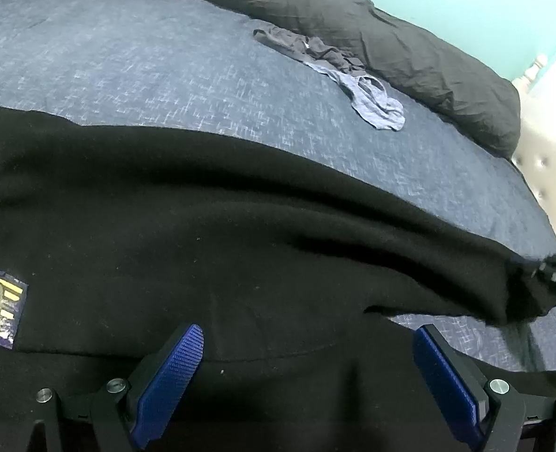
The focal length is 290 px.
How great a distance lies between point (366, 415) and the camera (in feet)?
0.450

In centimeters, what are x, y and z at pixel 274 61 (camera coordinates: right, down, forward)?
(-1.2, -28.0, 43.8)

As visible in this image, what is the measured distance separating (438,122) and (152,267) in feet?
2.915

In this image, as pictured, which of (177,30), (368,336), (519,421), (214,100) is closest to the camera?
(519,421)

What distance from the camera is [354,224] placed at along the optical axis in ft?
0.668

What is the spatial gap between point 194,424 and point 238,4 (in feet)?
2.482

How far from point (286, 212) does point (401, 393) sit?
0.140 m

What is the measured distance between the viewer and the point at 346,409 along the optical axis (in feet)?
0.450

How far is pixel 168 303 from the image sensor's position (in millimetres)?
141

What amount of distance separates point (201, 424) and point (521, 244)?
2.398ft

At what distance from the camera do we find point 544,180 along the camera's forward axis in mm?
762

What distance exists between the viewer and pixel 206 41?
0.389 m

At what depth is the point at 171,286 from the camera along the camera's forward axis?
0.149m

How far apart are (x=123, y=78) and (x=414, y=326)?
0.373 m

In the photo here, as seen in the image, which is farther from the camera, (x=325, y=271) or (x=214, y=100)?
(x=214, y=100)

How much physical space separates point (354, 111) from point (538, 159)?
96.7 cm

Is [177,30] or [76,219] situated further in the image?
[177,30]

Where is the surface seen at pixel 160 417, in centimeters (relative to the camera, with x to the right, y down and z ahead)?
(-3.5, 5.3, 6.4)

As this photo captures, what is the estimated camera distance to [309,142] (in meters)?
0.314

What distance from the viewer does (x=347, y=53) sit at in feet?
2.119

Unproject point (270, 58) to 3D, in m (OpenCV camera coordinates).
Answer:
(-0.019, -0.289, 0.443)

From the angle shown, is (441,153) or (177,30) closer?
(177,30)

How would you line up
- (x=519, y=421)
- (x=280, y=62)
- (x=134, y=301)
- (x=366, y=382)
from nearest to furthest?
(x=519, y=421) → (x=134, y=301) → (x=366, y=382) → (x=280, y=62)
